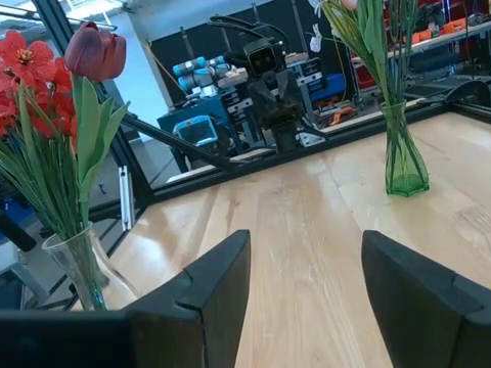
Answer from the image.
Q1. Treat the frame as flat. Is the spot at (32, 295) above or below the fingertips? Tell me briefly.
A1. The spot at (32, 295) appears below the fingertips in the frame.

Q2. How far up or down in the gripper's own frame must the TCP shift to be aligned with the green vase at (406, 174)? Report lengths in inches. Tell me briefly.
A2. The gripper should go 4 in down.

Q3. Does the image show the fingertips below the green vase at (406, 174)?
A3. Yes.

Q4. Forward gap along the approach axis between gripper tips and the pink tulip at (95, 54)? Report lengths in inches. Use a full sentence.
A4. Along where the gripper points, the separation between its tips and the pink tulip at (95, 54) is 9 in.

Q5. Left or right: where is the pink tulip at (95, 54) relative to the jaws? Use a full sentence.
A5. With respect to the fingers, the pink tulip at (95, 54) is located on the left.

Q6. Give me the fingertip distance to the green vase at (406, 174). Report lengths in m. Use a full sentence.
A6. Right now, the green vase at (406, 174) is 0.40 m from the gripper tips.

